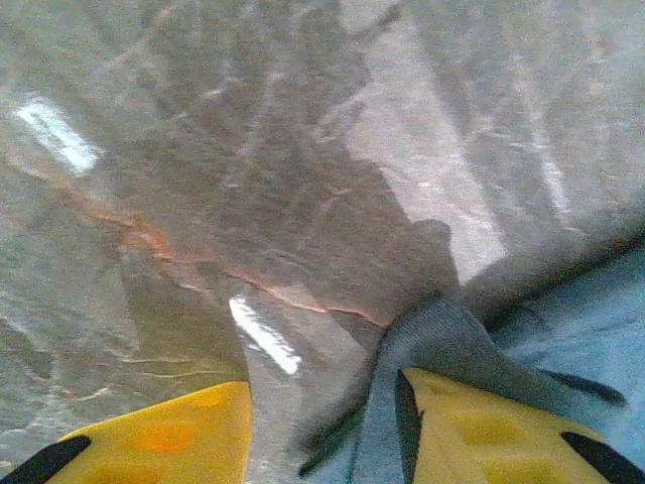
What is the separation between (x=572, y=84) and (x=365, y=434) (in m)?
0.092

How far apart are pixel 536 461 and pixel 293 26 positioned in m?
0.077

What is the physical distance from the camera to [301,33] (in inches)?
2.43

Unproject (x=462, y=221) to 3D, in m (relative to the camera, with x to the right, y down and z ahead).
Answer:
(0.030, -0.005, 0.083)

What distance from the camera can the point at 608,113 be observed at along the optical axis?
0.077 metres

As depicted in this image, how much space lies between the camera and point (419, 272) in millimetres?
88

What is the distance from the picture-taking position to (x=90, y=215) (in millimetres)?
70

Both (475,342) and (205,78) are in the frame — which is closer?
(205,78)

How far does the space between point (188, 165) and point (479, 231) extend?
0.198 feet

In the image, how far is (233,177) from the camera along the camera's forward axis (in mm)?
71

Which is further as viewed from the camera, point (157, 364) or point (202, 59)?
point (157, 364)

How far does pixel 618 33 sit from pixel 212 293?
90 millimetres

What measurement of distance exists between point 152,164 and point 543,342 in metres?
0.094

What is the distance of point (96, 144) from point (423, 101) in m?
0.056

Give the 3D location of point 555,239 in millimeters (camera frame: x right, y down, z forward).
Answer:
(54, -1, 90)

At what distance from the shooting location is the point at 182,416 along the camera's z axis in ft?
0.229

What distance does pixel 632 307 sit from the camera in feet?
0.297

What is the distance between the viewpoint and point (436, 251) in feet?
0.281

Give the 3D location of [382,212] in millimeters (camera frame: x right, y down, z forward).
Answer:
(13, -6, 79)

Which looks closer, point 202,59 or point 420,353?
point 202,59

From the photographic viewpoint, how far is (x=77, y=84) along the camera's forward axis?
0.060 m
